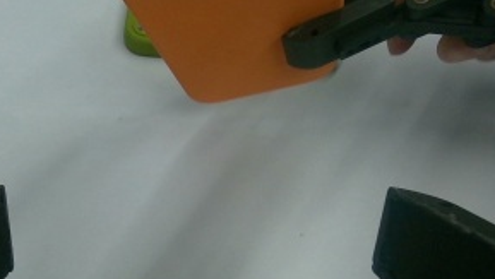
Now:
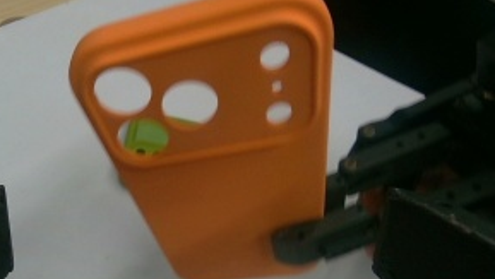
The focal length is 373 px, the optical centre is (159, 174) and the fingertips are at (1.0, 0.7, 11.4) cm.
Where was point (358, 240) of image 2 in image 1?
[379, 32]
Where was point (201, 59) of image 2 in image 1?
out of view
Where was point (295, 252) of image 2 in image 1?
[309, 53]
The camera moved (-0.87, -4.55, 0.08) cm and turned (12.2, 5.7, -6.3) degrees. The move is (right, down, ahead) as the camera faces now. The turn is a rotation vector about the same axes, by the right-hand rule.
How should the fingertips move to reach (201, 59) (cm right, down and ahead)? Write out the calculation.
In image 1: out of view, so can't triangulate
Depth ≈ 9.9 cm
Right of the camera = (x - centre x) × depth / focal length = (201 - 159) × 9.9 / 373 = 1.1 cm
Down from the camera = (y - centre y) × depth / focal length = (59 - 174) × 9.9 / 373 = -3.1 cm
Offset = (right, down, depth) - fingertips = (1.1, -3.1, 9.9) - (1.0, 0.7, 11.4) = (0.1, -3.8, -1.5) cm
If I closed now, would that point be between the fingertips? no
